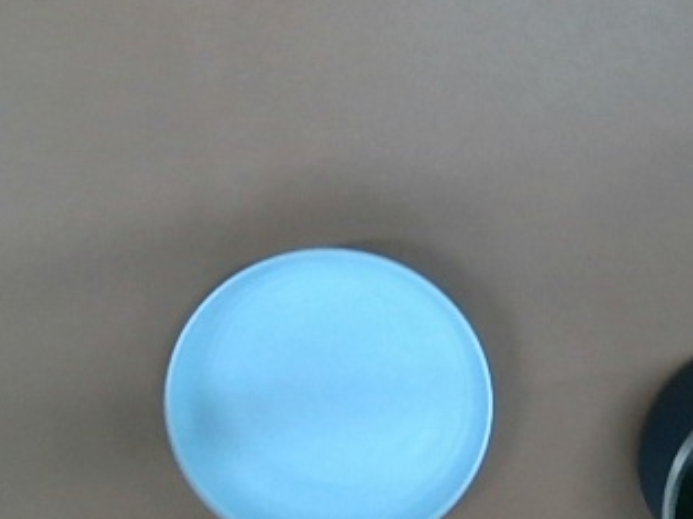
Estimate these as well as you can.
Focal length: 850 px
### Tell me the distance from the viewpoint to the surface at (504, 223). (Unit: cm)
50.8

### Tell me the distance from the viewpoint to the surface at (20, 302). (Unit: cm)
54.9

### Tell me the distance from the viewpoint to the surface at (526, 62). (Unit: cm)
49.1

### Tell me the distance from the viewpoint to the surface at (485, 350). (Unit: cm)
52.2

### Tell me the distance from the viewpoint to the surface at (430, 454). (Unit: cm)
52.8

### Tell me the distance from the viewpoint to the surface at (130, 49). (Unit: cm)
51.5

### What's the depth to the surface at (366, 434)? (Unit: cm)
53.5

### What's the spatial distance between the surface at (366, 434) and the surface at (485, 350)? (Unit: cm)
9.2

